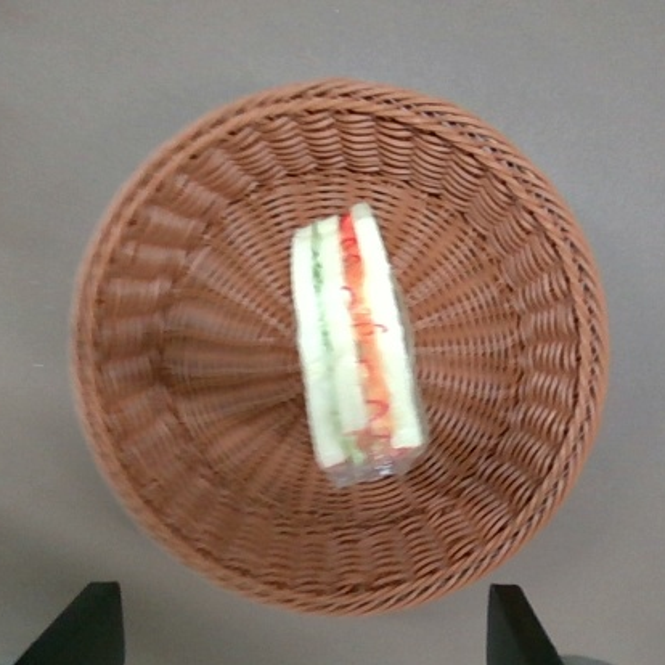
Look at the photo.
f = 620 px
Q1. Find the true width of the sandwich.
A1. About 5.1 centimeters

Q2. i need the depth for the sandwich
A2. About 28.2 centimeters

